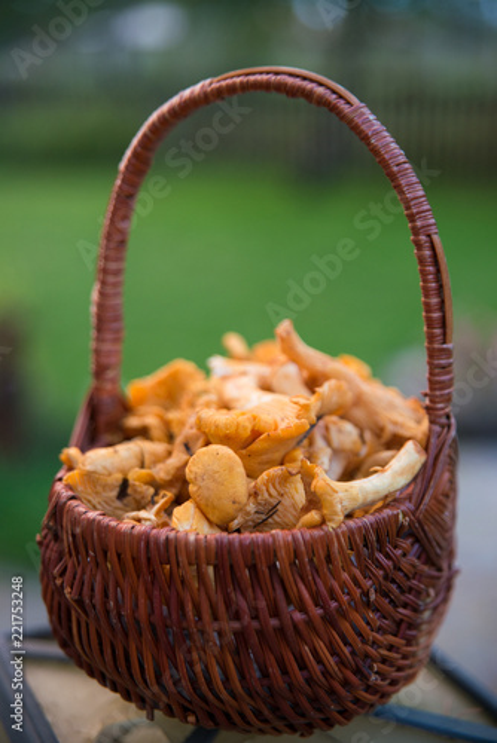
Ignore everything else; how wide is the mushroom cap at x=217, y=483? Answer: 2.9 cm
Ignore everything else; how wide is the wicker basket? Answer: 19.6 cm
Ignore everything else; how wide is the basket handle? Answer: 17.9 cm
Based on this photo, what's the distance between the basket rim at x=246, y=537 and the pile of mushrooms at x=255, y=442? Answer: 6.1 cm
